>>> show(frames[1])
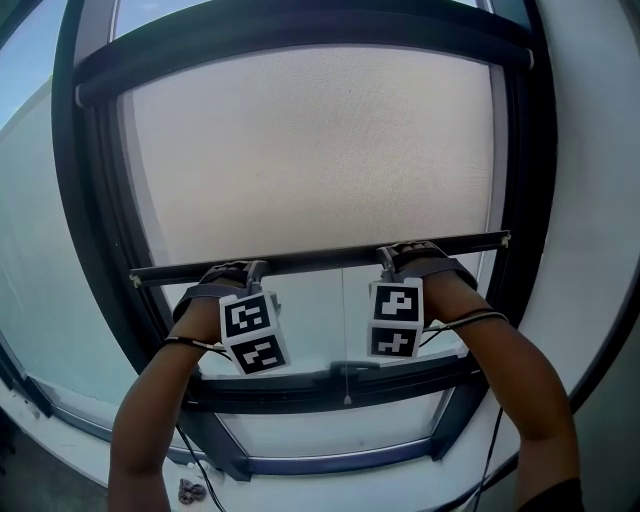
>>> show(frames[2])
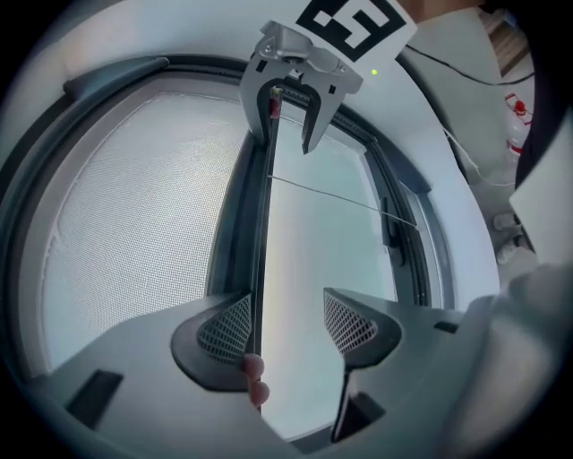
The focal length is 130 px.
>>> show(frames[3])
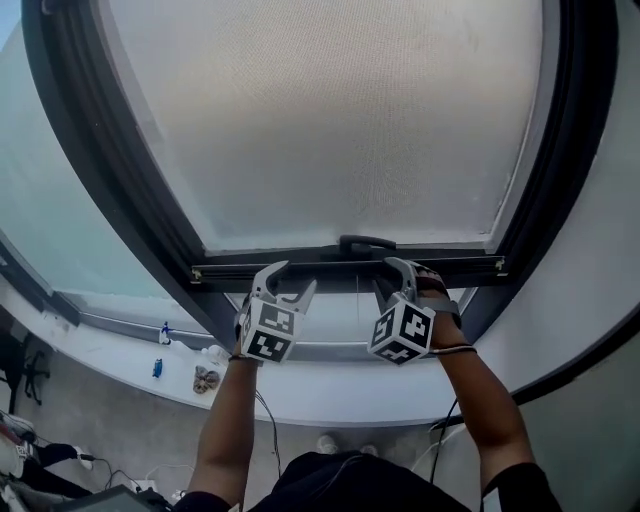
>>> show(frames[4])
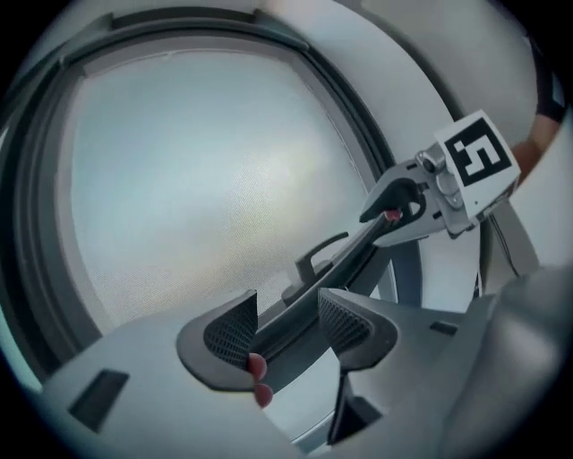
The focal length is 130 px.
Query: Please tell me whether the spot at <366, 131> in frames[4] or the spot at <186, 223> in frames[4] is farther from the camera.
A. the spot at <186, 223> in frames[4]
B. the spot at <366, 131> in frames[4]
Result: B.
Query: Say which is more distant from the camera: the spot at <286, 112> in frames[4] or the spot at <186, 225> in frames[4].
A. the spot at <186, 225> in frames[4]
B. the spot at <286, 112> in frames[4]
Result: B.
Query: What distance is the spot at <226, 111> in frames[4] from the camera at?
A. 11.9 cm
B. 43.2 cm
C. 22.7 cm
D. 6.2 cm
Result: C.
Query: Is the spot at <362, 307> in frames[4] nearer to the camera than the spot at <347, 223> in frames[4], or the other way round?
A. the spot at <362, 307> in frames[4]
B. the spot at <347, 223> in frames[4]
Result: A.
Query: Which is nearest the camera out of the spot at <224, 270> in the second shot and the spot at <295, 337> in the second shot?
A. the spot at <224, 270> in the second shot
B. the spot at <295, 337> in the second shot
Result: A.
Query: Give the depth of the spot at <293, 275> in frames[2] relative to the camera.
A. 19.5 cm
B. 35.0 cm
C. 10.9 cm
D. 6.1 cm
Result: A.
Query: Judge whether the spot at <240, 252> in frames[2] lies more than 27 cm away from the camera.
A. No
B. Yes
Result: A.
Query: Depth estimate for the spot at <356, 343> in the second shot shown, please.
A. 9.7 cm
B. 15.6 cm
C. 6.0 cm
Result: C.
